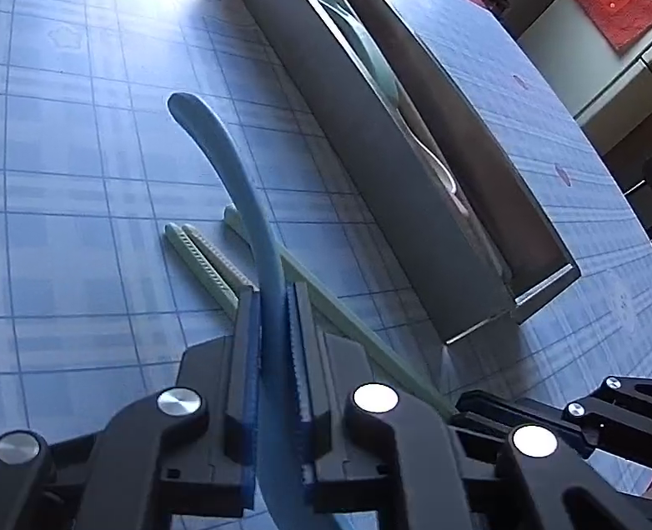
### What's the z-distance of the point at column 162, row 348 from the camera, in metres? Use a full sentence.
The camera sees the point at column 162, row 348 at a depth of 0.146 m.

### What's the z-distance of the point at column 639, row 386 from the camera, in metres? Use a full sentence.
The camera sees the point at column 639, row 386 at a depth of 0.200 m.

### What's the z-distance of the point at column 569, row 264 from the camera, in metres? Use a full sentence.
The camera sees the point at column 569, row 264 at a depth of 0.258 m.

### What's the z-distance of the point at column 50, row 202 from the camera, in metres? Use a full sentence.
The camera sees the point at column 50, row 202 at a depth of 0.144 m.

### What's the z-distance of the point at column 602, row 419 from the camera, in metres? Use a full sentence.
The camera sees the point at column 602, row 419 at a depth of 0.184 m.

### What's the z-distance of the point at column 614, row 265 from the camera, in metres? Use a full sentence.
The camera sees the point at column 614, row 265 at a depth of 0.430 m.

